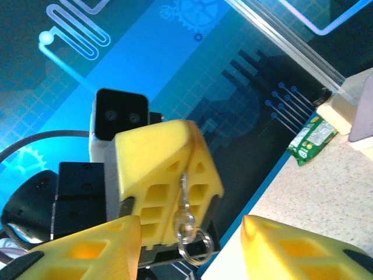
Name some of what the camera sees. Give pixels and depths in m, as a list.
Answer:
- key [185,213]: 0.104 m

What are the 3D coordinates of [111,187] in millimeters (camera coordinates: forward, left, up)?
(110, 37, -22)

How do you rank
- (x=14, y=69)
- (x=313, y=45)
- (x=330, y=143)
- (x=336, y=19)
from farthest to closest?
1. (x=313, y=45)
2. (x=14, y=69)
3. (x=336, y=19)
4. (x=330, y=143)

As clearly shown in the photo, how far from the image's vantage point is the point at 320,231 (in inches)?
14.60

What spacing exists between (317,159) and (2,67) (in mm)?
850

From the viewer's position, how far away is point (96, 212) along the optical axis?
135 mm

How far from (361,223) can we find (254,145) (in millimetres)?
402

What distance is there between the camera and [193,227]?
10.9 cm

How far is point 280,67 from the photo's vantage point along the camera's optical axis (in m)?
0.726

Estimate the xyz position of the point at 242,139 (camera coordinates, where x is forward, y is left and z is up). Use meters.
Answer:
(0.701, -0.170, 0.010)

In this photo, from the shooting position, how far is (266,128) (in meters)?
0.711

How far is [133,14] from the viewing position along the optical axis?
26.78 inches

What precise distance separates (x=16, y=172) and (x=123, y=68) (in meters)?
0.411

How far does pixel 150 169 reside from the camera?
9.1 cm

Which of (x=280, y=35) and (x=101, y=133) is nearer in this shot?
(x=101, y=133)

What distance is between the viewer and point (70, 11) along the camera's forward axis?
2.144 feet

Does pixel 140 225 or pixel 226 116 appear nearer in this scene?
pixel 140 225

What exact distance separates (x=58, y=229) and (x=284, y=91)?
741 millimetres
